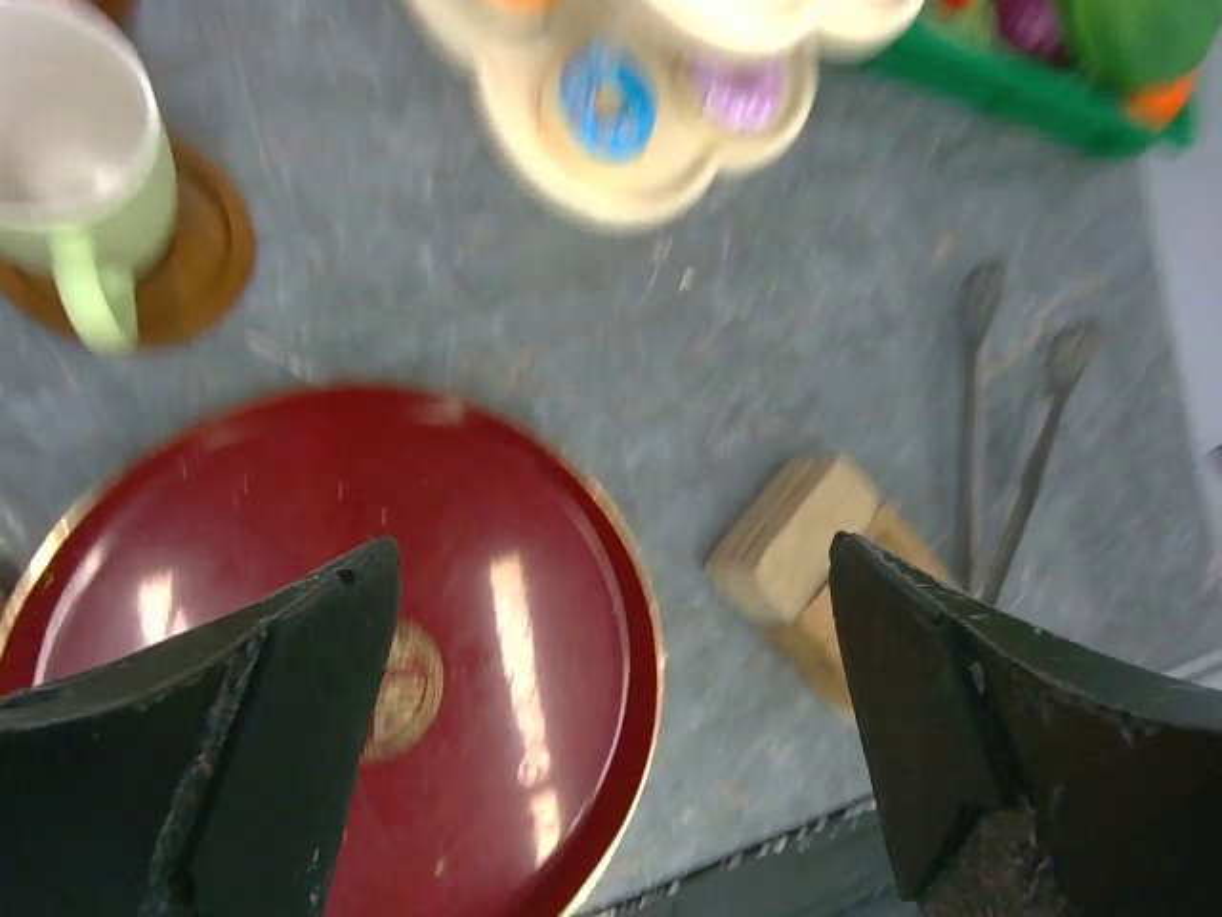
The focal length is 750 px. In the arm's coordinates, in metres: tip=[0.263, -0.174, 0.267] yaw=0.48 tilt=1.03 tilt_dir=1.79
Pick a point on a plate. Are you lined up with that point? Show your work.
Plate: pixel (432, 516)
Spot straight below the gripper: (416, 552)
Error right in the picture ≈ 0.007 m
Error up in the picture ≈ 0.019 m
Picture right, in the arm's axes = (cos(yaw), sin(yaw)) = (cos(0.48), sin(0.48)) = (0.887, 0.462)
Picture up, in the arm's axes = (-sin(yaw), cos(yaw)) = (-0.462, 0.887)
Move = error right · picture right + error up · picture up = 0.007 · (0.887, 0.462) + 0.019 · (-0.462, 0.887) = (-0.003, 0.020) m
Target = tip + move = (0.263, -0.174) + (-0.003, 0.020) = (0.260, -0.154) m
Length of the move = √((-0.003)² + 0.020²) = 0.02022 m
Lined up (within 0.02 m)? 0.02022 ≥ 0.02, so no
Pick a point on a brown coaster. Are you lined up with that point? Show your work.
Brown coaster: pixel (207, 253)
Spot straight below the gripper: (416, 552)
Error right in the picture ≈ -0.104 m
Error up in the picture ≈ 0.143 m
Picture right, in the arm's axes = (cos(yaw), sin(yaw)) = (cos(0.48), sin(0.48)) = (0.887, 0.462)
Picture up, in the arm's axes = (-sin(yaw), cos(yaw)) = (-0.462, 0.887)
Move = error right · picture right + error up · picture up = -0.104 · (0.887, 0.462) + 0.143 · (-0.462, 0.887) = (-0.158, 0.079) m
Target = tip + move = (0.263, -0.174) + (-0.158, 0.079) = (0.105, -0.095) m
Length of the move = √((-0.158)² + 0.079²) = 0.177 m
Lined up (within 0.02 m)? 0.177 ≥ 0.02, so no
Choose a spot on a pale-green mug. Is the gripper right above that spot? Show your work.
Pale-green mug: pixel (81, 176)
Spot straight below the gripper: (416, 552)
Error right in the picture ≈ -0.139 m
Error up in the picture ≈ 0.141 m
Picture right, in the arm's axes = (cos(yaw), sin(yaw)) = (cos(0.48), sin(0.48)) = (0.887, 0.462)
Picture up, in the arm's axes = (-sin(yaw), cos(yaw)) = (-0.462, 0.887)
Move = error right · picture right + error up · picture up = -0.139 · (0.887, 0.462) + 0.141 · (-0.462, 0.887) = (-0.188, 0.061) m
Target = tip + move = (0.263, -0.174) + (-0.188, 0.061) = (0.075, -0.113) m
Length of the move = √((-0.188)² + 0.061²) = 0.198 m
Lined up (within 0.02 m)? 0.198 ≥ 0.02, so no
